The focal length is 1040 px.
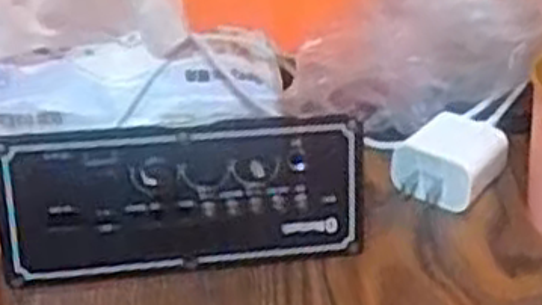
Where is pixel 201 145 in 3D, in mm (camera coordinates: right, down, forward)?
(-28, -3, 428)

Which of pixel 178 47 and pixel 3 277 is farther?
pixel 178 47

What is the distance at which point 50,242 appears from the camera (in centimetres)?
43.4

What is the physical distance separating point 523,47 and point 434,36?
0.043 m

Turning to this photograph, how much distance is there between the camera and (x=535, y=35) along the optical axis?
0.495m

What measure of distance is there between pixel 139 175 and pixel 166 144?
1.7 centimetres

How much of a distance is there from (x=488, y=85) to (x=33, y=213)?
222mm

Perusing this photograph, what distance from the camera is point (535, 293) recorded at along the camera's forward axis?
43.1 cm

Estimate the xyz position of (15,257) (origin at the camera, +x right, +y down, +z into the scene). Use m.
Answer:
(-0.105, 0.043, 0.433)

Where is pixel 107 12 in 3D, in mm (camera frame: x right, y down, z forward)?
(-76, -65, 495)

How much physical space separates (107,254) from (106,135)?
0.051 m

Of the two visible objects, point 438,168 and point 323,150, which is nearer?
point 323,150

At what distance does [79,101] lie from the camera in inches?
20.04

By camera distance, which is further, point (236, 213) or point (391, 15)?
point (391, 15)

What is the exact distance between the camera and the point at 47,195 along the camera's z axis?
0.425 metres

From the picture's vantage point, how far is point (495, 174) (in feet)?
1.595

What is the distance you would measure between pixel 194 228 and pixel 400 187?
10.3 centimetres

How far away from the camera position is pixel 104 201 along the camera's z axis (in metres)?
0.429

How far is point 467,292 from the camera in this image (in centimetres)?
43.5

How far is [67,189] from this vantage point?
1.393 ft
